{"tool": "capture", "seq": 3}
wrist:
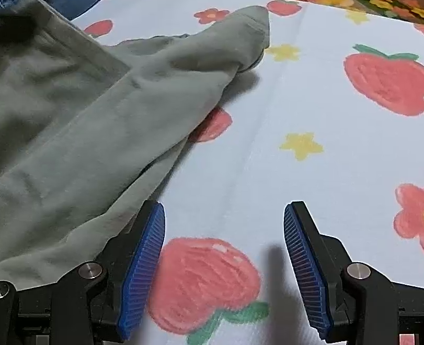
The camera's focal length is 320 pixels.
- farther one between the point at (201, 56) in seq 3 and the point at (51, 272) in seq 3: The point at (201, 56) in seq 3.
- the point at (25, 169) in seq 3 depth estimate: 0.15 m.
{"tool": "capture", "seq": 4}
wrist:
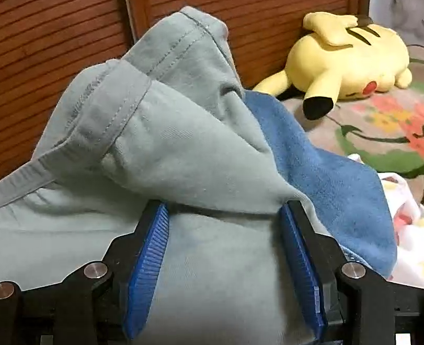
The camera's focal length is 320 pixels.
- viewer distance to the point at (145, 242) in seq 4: 0.10 m.
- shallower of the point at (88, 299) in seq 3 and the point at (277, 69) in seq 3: The point at (88, 299) in seq 3.
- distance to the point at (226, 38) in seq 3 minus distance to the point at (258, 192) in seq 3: 0.03 m.
